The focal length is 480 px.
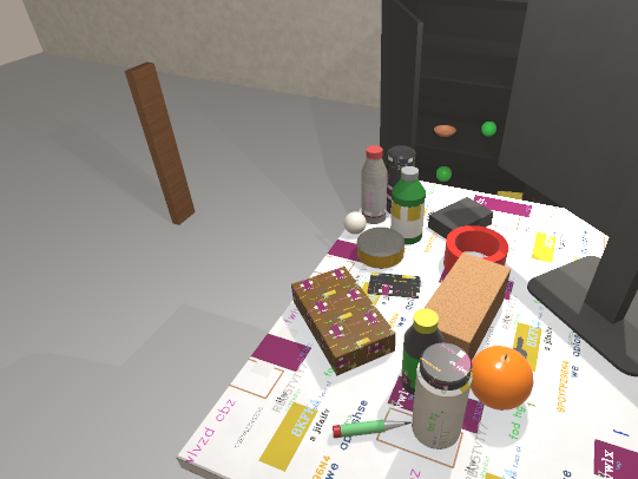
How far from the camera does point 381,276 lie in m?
0.81

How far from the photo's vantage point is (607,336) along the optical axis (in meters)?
0.66

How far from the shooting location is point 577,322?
0.68 metres

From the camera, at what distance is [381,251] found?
2.664ft

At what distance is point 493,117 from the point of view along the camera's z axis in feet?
6.29

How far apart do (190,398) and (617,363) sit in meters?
1.32

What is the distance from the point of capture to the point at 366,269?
83.1 cm

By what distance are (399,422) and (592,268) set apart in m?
0.46

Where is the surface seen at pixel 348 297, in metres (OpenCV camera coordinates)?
(0.047, 0.089, 0.721)

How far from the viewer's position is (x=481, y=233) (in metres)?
0.82

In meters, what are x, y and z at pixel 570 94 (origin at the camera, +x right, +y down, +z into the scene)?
(0.367, -0.211, 0.668)

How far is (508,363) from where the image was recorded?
559 mm

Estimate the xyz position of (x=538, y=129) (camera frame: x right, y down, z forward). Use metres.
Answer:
(0.355, -0.178, 0.743)

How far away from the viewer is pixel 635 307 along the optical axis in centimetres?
69.7
